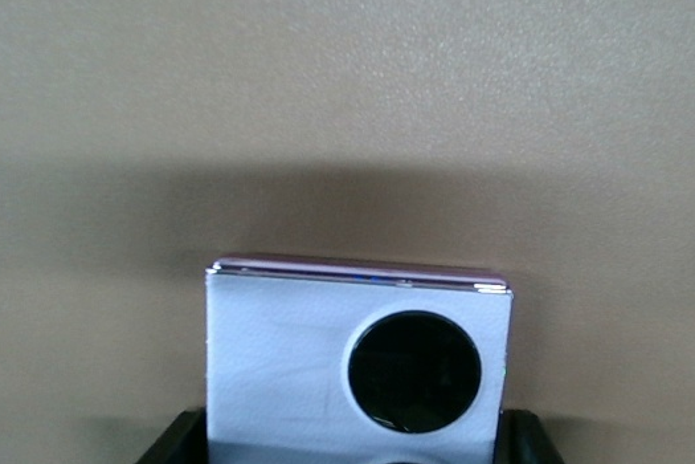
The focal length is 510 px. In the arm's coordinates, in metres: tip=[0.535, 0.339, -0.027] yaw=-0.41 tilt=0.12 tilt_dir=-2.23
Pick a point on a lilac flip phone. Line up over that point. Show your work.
Lilac flip phone: at (282, 358)
Where the gripper would land: (359, 425)
Offset right in the image ≈ -0.014 m
Offset up in the image ≈ 0.040 m
Image right, in the arm's axes = (cos(yaw), sin(yaw)) = (cos(-0.41), sin(-0.41)) = (0.917, -0.399)
Image up, in the arm's axes = (-sin(yaw), cos(yaw)) = (0.399, 0.917)
Move = offset right × image right + offset up × image up = -0.014 × (0.917, -0.399) + 0.040 × (0.399, 0.917) = (0.003, 0.042) m
New position = tip + move = (0.535, 0.339) + (0.003, 0.042) = (0.538, 0.381) m
Length of the move = √(0.003² + 0.042²) = 0.042 m
Lined up to begin with (within 0.02 m)? 0.042 ≥ 0.02, so no
